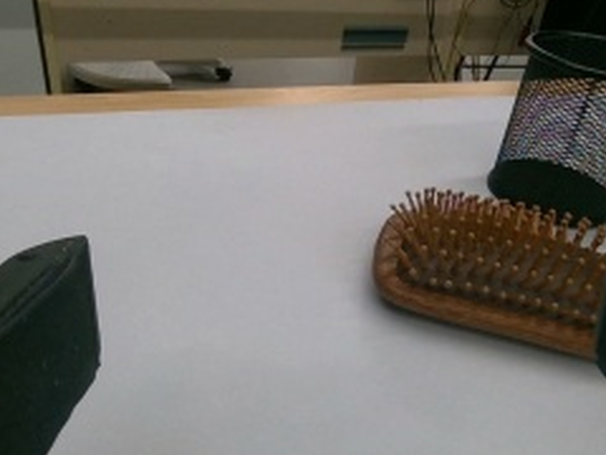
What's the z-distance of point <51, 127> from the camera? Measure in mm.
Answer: 387 millimetres.
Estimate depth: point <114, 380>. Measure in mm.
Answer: 210 millimetres.
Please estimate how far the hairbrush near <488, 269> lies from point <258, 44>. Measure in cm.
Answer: 138.5 centimetres.
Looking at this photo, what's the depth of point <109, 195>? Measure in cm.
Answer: 32.1 centimetres.
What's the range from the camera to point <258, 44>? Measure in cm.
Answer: 151.3 centimetres.
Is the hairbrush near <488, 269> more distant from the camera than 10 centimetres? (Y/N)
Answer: Y.
